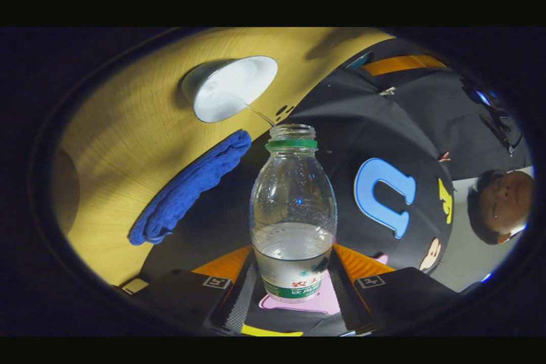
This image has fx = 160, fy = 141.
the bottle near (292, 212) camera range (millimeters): 101
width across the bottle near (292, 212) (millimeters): 60
